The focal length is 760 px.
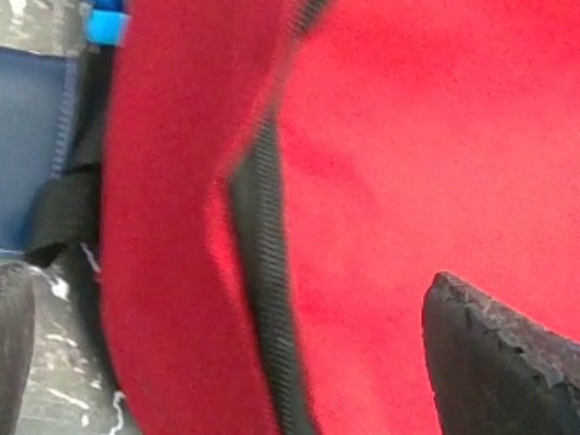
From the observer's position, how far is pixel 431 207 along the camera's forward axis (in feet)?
0.73

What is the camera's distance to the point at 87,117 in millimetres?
276

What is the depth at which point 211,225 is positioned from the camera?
0.17 metres

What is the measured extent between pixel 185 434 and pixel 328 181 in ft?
0.30

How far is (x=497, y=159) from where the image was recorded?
23.6 centimetres

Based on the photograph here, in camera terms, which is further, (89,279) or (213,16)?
(89,279)

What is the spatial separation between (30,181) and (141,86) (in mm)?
75

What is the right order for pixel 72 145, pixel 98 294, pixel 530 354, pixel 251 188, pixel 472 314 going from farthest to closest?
pixel 98 294 → pixel 72 145 → pixel 251 188 → pixel 472 314 → pixel 530 354

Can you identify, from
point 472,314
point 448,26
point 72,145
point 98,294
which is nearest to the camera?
point 472,314

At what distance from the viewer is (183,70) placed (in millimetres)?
198

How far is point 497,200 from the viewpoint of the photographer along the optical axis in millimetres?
238

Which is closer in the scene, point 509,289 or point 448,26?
point 448,26

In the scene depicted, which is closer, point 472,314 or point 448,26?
point 472,314

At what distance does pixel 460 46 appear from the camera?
0.21 meters

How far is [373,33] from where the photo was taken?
0.20 meters

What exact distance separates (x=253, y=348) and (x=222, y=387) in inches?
0.95

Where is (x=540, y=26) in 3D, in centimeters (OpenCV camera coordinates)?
(7.2, -5.5, 22.1)

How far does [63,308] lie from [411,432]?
0.502 ft

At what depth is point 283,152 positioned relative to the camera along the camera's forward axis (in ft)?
0.62

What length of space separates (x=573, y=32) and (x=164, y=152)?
12.6cm

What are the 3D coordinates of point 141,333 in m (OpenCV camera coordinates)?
(-0.046, 0.036, 0.230)

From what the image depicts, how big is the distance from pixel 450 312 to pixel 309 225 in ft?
0.22

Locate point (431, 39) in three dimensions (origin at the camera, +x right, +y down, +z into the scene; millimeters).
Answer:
(38, -49, 208)
